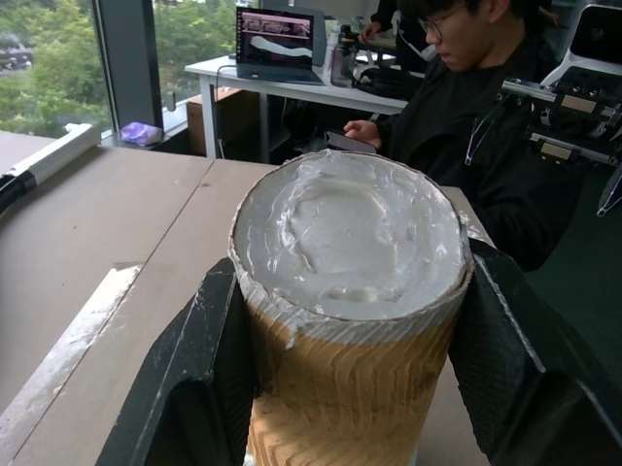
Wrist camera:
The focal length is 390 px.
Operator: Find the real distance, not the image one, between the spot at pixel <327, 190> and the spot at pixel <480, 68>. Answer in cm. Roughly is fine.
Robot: 86
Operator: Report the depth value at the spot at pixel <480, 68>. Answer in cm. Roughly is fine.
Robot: 80
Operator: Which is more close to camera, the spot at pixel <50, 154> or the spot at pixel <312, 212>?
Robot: spot at pixel <312, 212>
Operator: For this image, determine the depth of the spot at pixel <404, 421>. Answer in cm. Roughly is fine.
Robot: 8
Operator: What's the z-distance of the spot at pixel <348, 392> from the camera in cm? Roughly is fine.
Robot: 7
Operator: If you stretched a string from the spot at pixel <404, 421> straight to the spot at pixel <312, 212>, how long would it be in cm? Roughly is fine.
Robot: 5
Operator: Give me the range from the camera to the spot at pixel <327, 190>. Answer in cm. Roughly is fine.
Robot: 9
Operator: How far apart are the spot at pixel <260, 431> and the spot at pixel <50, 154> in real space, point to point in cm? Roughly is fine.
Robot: 52
